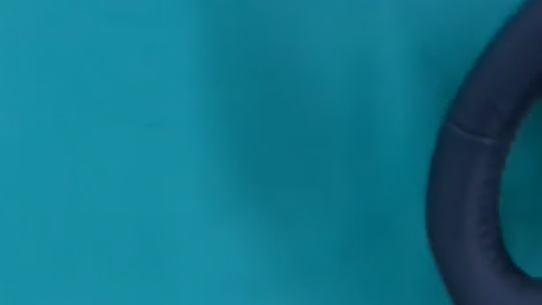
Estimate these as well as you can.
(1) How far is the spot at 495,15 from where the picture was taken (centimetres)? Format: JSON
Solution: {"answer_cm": 46.8}
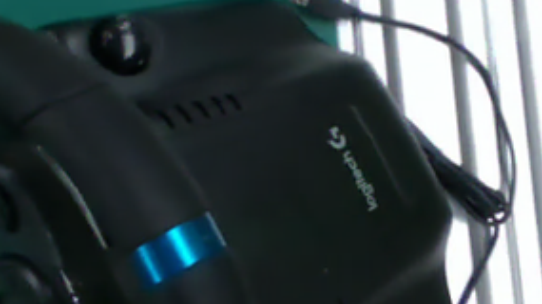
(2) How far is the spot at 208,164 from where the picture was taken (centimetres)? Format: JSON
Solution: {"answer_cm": 38.1}
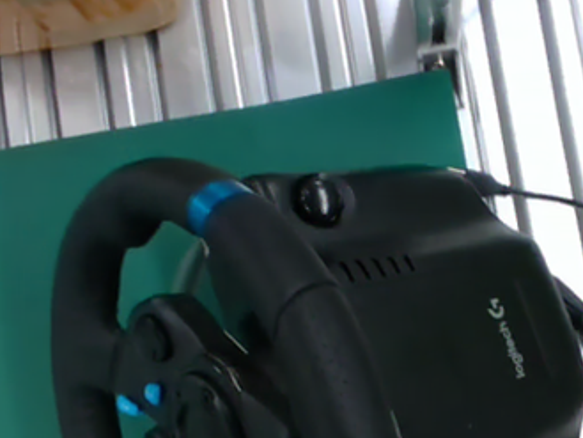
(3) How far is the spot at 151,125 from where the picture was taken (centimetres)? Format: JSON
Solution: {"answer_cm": 57.7}
